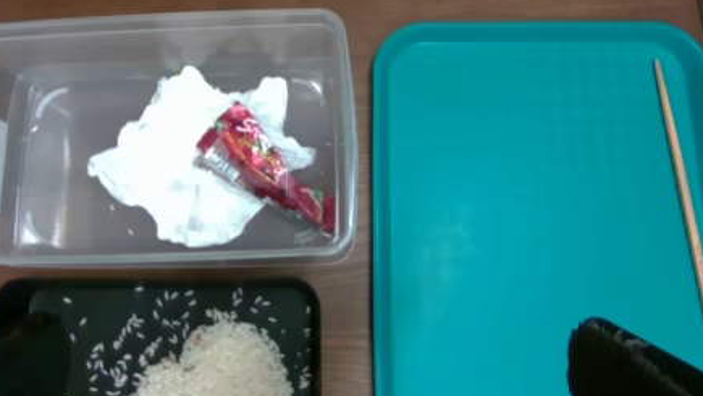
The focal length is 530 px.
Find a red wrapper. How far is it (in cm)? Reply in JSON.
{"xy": [239, 154], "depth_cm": 42.7}
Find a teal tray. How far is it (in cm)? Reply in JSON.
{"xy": [530, 231], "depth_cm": 45.7}
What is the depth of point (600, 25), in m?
0.485
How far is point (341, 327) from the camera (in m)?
0.447
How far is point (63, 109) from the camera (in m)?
0.497
